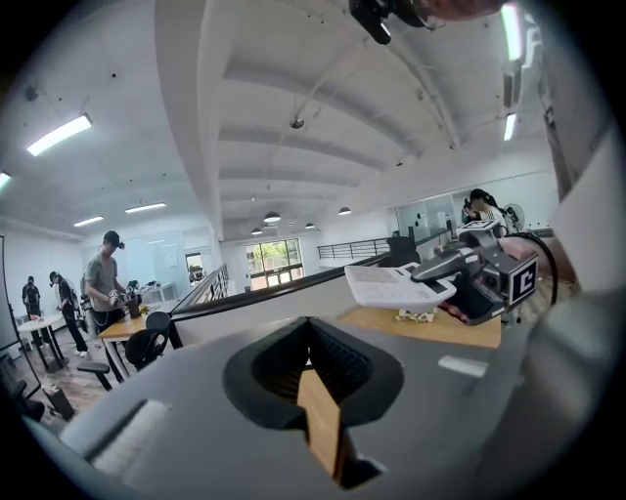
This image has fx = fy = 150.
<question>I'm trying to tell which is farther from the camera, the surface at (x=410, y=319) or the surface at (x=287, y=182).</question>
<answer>surface at (x=287, y=182)</answer>
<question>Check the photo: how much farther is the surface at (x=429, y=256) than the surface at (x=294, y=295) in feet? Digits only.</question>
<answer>2.9</answer>
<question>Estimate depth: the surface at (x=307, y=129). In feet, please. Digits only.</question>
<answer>8.9</answer>
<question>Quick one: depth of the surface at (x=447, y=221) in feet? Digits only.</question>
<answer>12.2</answer>
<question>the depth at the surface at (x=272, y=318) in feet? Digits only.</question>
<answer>2.2</answer>
